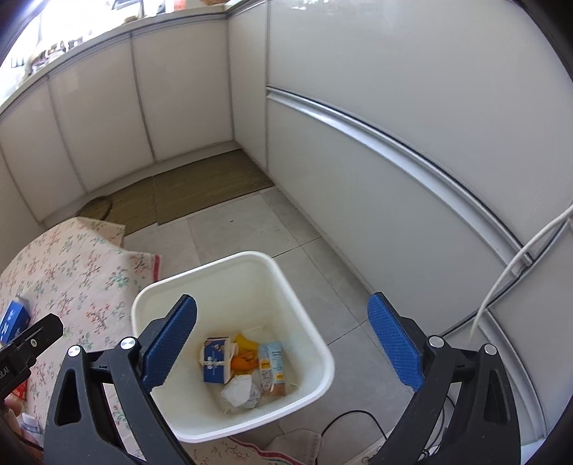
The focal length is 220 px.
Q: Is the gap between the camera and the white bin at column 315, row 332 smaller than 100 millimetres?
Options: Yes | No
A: No
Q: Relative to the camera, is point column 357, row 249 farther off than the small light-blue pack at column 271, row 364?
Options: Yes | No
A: Yes
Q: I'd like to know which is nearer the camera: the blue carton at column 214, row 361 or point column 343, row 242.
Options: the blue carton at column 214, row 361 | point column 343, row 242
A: the blue carton at column 214, row 361
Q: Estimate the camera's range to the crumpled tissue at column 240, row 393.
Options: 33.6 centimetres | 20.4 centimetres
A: 33.6 centimetres
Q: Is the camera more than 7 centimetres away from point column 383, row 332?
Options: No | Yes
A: Yes
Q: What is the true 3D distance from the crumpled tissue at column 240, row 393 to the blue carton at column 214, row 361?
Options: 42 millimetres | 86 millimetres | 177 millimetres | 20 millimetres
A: 86 millimetres
